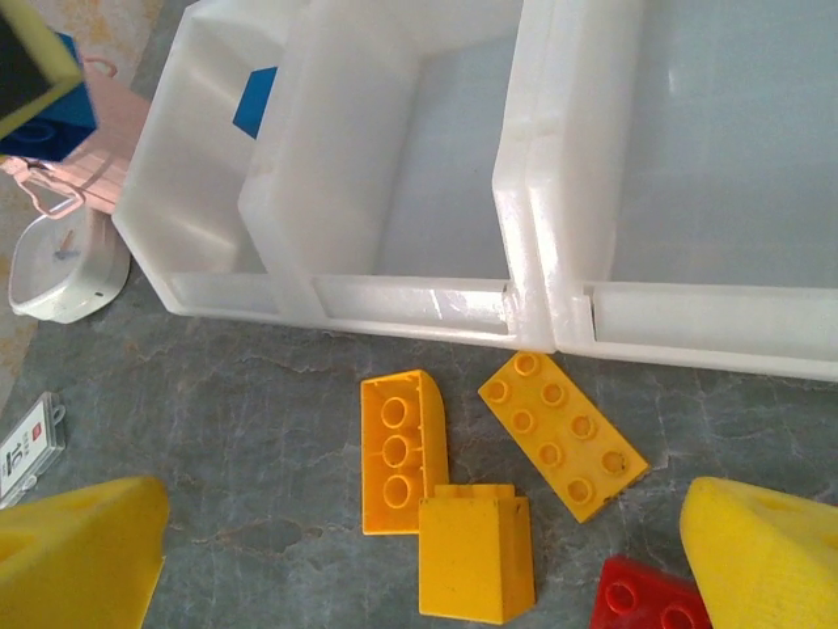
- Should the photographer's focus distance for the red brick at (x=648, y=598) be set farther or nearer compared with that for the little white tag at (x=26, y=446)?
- nearer
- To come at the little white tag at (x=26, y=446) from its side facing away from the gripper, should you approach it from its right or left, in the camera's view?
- left
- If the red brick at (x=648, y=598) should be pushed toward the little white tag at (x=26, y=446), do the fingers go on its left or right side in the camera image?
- right
